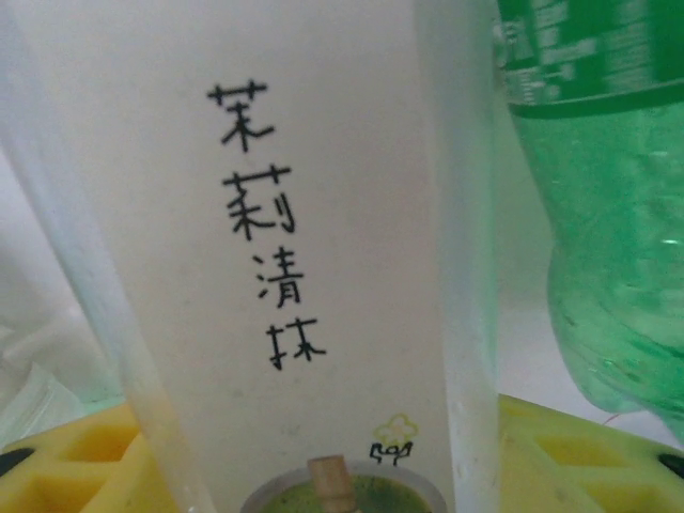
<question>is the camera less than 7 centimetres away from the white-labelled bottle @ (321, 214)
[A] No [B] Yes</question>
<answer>[B]</answer>
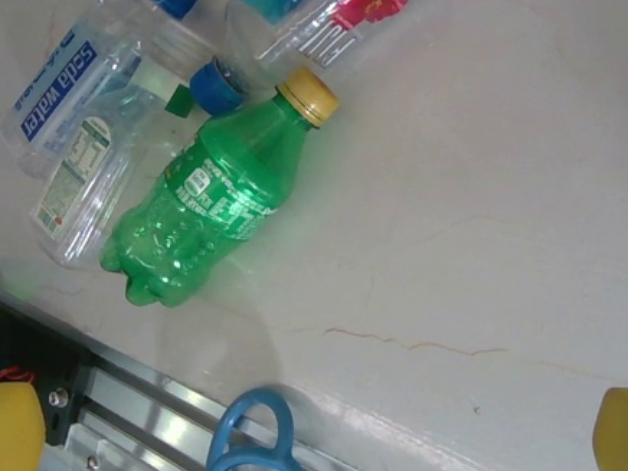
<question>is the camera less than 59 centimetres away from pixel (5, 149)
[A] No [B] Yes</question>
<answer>[B]</answer>
